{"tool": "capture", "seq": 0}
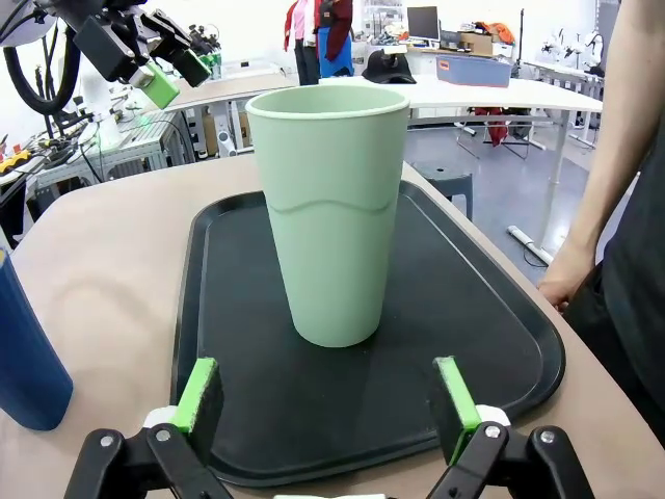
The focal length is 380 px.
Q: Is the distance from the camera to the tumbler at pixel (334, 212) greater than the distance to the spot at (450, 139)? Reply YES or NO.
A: NO
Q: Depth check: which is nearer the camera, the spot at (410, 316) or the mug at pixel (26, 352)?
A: the mug at pixel (26, 352)
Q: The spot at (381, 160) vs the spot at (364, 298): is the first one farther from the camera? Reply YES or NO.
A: NO
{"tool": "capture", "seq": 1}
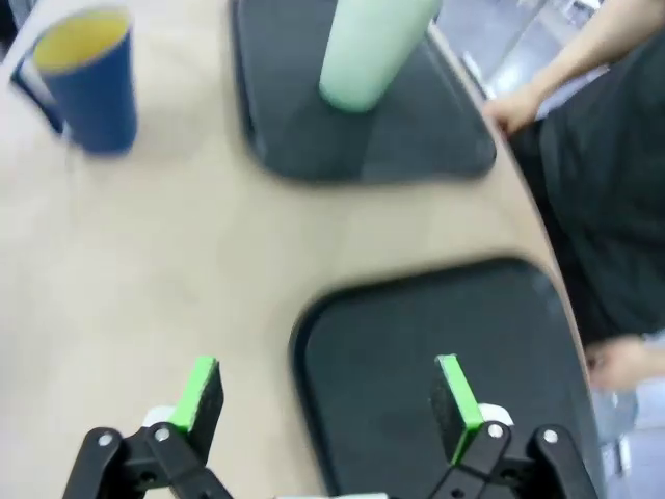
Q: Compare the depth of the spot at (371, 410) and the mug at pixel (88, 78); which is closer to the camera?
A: the mug at pixel (88, 78)
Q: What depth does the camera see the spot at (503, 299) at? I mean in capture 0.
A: around 28.4 cm
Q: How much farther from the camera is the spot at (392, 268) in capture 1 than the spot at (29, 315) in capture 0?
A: 11.5 cm
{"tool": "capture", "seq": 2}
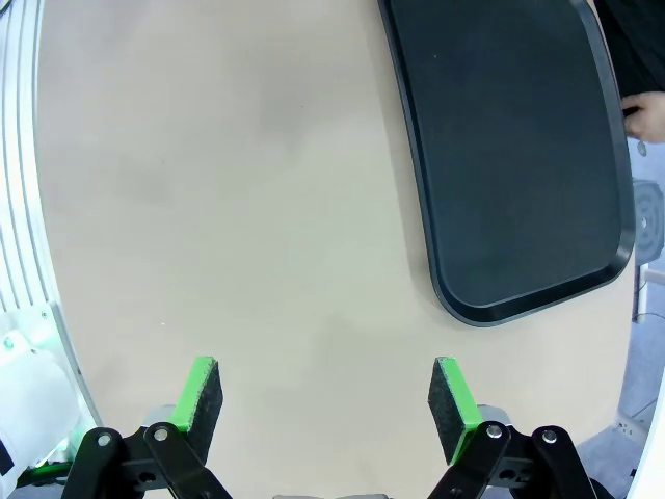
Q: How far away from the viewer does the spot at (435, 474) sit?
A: around 34.3 cm
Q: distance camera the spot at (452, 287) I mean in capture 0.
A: around 30.1 cm
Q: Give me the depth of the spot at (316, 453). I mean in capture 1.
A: around 22.3 cm
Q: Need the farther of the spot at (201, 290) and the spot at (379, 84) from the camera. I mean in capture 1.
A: the spot at (379, 84)
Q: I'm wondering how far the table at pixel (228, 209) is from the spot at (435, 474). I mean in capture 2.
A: around 33.4 cm
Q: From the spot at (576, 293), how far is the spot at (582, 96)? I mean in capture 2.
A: around 20.5 cm
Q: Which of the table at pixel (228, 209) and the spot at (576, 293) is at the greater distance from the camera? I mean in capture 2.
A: the spot at (576, 293)
